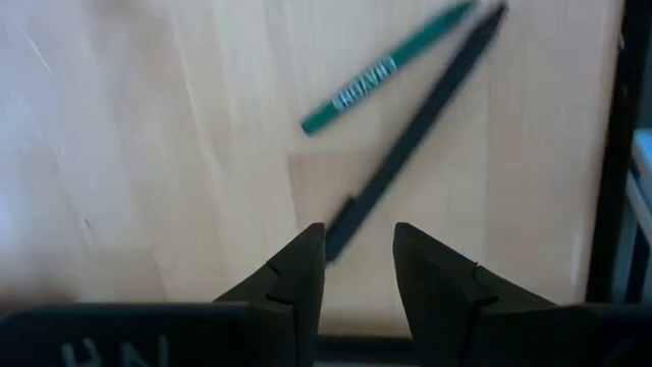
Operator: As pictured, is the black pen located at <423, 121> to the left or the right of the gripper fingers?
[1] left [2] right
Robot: [2] right
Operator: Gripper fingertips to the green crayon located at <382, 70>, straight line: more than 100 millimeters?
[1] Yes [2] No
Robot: [2] No
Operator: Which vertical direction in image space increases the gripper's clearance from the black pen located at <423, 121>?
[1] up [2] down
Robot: [2] down
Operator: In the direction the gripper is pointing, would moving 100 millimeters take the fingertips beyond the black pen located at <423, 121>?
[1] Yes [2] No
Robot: [1] Yes
